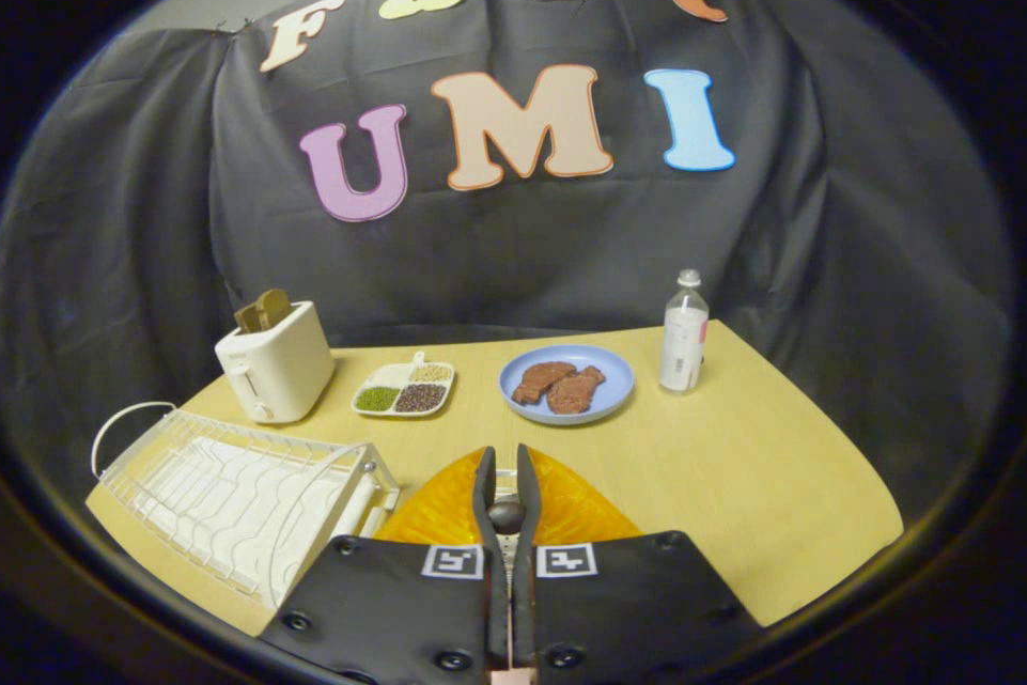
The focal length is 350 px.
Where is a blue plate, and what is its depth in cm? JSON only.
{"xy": [579, 355], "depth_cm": 57.6}
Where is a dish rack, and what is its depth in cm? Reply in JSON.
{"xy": [242, 496], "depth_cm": 28.5}
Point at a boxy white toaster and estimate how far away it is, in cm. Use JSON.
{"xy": [275, 360], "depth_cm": 44.9}
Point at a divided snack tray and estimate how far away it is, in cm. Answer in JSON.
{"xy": [389, 376], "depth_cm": 58.8}
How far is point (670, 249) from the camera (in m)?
0.698
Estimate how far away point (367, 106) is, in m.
0.644
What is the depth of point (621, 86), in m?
0.580
